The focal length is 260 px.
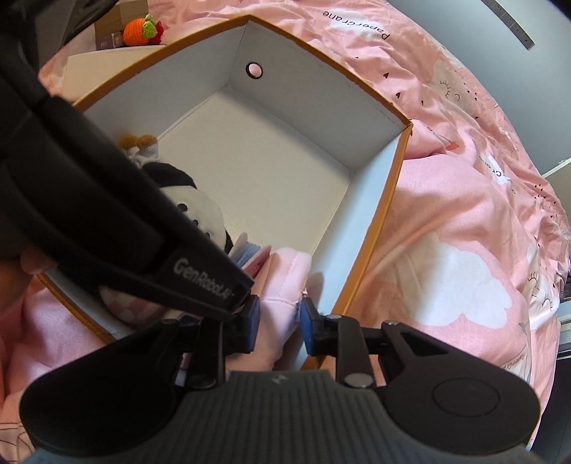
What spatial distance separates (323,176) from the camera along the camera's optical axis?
0.32 m

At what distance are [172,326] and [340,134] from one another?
0.941 feet

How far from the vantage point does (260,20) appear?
21.5cm

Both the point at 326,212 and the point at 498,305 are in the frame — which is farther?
the point at 326,212

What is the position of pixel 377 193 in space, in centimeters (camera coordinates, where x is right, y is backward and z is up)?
(7.4, -19.7, 3.6)

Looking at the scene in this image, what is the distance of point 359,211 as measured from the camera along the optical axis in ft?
0.70

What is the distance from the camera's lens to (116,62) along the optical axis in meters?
0.20

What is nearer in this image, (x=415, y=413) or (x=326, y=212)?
(x=415, y=413)

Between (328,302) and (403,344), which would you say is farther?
(328,302)

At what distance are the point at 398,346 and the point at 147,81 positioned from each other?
0.25 meters

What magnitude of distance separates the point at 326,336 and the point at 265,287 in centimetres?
6.0

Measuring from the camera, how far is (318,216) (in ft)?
0.96

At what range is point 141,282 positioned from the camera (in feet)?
0.15

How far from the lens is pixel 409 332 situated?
3.11 inches

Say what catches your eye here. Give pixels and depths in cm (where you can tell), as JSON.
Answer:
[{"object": "orange crochet fruit", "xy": [138, 29]}, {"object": "pink plush pouch", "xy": [285, 281], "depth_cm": 15.0}, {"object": "pink cloud-print bedspread", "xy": [464, 213], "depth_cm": 27.2}]

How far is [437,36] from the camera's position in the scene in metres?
1.12

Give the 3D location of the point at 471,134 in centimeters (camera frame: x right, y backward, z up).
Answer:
(49.9, -53.2, 27.7)

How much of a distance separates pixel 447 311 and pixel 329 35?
567mm
